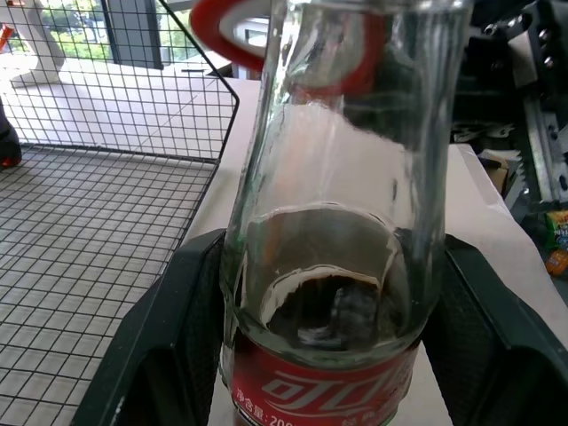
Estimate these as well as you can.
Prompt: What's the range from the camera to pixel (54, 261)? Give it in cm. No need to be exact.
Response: 23 cm

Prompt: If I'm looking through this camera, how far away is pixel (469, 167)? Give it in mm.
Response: 371 mm

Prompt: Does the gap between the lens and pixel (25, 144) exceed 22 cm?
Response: Yes

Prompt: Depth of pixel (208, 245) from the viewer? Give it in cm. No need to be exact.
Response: 8 cm

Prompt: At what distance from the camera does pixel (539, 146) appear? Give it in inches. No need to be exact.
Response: 5 in

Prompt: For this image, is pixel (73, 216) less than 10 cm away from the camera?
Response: No

